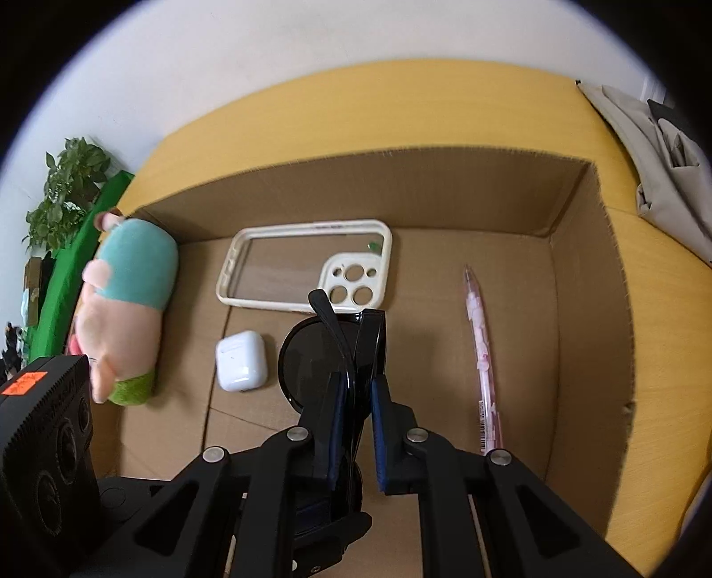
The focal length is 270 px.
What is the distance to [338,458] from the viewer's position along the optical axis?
7.3cm

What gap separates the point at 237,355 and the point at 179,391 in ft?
0.314

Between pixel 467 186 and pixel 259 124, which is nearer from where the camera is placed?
pixel 467 186

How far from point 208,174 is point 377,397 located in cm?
21.1

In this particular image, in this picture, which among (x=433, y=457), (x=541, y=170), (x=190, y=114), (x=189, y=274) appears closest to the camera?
(x=433, y=457)

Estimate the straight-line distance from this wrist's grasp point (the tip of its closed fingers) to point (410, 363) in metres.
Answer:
0.055

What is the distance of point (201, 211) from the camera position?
213 mm

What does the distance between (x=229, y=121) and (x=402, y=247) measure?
517mm

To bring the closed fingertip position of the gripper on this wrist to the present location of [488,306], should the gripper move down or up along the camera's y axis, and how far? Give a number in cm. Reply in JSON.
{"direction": "up", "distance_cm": 3.8}

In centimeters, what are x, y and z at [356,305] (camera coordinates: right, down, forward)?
(-0.1, -0.2, 19.1)

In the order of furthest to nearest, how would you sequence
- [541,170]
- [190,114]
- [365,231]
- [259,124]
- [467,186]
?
[190,114] > [259,124] > [365,231] > [467,186] > [541,170]

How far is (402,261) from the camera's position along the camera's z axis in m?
0.199

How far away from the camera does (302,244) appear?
0.225 m

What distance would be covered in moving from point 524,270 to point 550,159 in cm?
8.6

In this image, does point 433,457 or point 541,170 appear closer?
point 433,457

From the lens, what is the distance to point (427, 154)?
0.439 ft

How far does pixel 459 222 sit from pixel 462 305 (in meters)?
0.063

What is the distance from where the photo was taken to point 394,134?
0.148 metres

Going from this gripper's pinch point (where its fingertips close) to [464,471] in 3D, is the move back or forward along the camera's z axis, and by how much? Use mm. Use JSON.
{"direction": "back", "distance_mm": 64}

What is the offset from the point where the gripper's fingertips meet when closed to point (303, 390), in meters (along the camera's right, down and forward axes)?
(-0.029, 0.006, 0.007)

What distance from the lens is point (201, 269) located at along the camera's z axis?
254 mm

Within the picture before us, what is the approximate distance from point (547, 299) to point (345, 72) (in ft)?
1.742

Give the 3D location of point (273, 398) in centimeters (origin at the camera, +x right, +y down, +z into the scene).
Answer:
(-6.2, 6.6, 18.8)

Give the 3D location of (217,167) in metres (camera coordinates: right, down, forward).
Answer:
(-0.118, -0.118, 0.186)

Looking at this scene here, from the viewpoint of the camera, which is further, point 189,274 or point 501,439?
point 189,274

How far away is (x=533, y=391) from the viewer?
145mm

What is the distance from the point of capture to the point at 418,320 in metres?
0.181
